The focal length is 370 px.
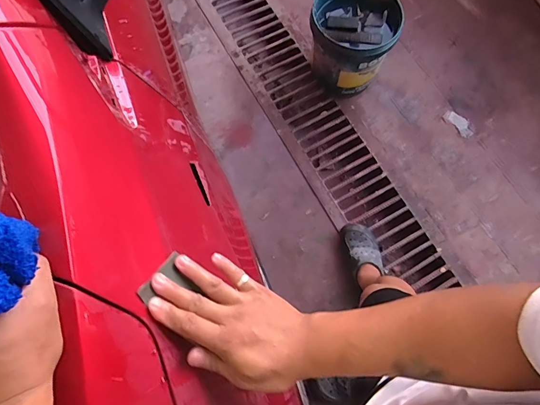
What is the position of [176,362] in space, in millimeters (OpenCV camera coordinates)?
(-96, 165, 396)

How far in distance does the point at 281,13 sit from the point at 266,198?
918mm

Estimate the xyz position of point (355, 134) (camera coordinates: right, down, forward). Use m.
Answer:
(0.348, -0.278, 1.486)

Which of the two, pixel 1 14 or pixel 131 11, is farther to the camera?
pixel 131 11

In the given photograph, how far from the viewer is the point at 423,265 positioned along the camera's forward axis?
1.363 metres

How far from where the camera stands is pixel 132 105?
48.9cm

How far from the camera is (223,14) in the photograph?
191.3 cm

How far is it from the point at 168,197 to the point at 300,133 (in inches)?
46.09

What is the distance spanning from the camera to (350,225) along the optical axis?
1290 mm

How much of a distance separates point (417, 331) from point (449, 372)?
42 mm

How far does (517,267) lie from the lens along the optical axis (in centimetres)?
131.7

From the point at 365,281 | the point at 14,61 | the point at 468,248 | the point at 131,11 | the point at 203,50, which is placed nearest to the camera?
the point at 14,61

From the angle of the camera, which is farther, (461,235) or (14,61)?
(461,235)

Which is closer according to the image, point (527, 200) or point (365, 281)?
point (365, 281)

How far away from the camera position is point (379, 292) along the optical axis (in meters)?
0.793

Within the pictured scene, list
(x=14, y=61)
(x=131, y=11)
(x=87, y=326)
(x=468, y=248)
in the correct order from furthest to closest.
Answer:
1. (x=468, y=248)
2. (x=131, y=11)
3. (x=14, y=61)
4. (x=87, y=326)

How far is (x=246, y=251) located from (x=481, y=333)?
42.9 cm

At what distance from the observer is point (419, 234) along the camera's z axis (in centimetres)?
135.5

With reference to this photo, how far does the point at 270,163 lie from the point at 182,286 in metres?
1.078

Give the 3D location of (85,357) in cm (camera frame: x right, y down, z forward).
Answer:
(-15.9, 13.4, 33.6)

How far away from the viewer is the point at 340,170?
152.4 cm

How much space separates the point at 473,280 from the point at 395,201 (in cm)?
38.6

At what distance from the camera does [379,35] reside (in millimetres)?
1323
